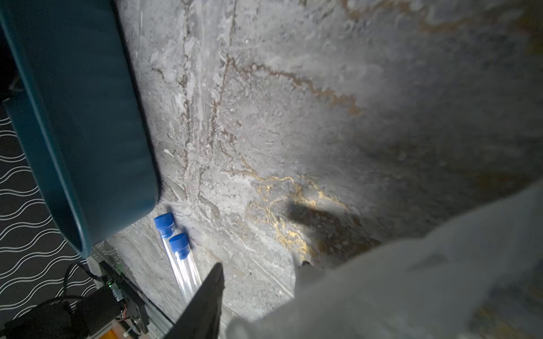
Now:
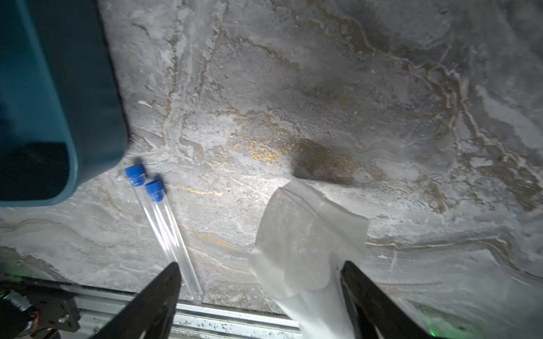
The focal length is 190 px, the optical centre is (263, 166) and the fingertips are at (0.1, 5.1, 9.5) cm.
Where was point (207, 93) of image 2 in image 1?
[219, 145]
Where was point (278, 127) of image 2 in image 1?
[316, 206]
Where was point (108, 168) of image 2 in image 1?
[146, 213]
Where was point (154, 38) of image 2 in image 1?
[169, 81]
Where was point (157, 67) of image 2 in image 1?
[173, 113]
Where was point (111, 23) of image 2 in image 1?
[139, 71]
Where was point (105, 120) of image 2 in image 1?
[129, 174]
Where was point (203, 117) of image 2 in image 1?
[217, 175]
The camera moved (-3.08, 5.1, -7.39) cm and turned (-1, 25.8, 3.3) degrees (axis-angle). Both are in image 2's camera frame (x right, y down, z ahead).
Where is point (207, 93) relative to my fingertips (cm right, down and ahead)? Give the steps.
Match in image 1: (219, 145)
Lens distortion: small
Without the rotation = (219, 145) rotated by (1, -25.8, -3.3) degrees = (108, 142)
Shift in x = 108 - 207 = -99 px
Pixels from centre = 108 - 263 = -155 px
Depth = (focal length * move right - pixels from centre * move ahead) / shift = (190 * (-3.08) - (-155) * (-7.39)) / (-99) = (-585.2 - 1145.45) / (-99) = -1730.65 / (-99) = 17.5 cm
Right of the camera: about -5.2 cm
Down from the camera: about -6.2 cm
Offset = (right, down, depth) - fingertips = (-5.2, -6.2, 17.5) - (0.1, 5.1, 9.5) = (-5.3, -11.3, 8.0) cm
Between the fingers? no
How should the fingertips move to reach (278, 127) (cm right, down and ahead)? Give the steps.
Match in image 1: (316, 206)
Lens distortion: small
Without the rotation = (316, 206) rotated by (1, -25.8, -3.3) degrees = (231, 201)
Shift in y = 201 - 127 = 74 px
Pixels from centre = 201 - 166 = 35 px
Depth = (focal length * move down - pixels from centre * move ahead) / shift = (190 * 5.1 - 35 * (-7.39)) / 74 = (969 - (-258.65)) / 74 = 1227.65 / 74 = 16.6 cm
Right of the camera: about 1.3 cm
Down from the camera: about -3.2 cm
Offset = (right, down, depth) - fingertips = (1.3, -3.2, 16.6) - (0.1, 5.1, 9.5) = (1.2, -8.3, 7.1) cm
Between the fingers? no
